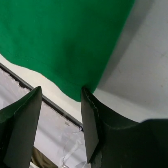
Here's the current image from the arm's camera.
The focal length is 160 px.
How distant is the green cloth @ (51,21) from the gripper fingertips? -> 6.3 cm
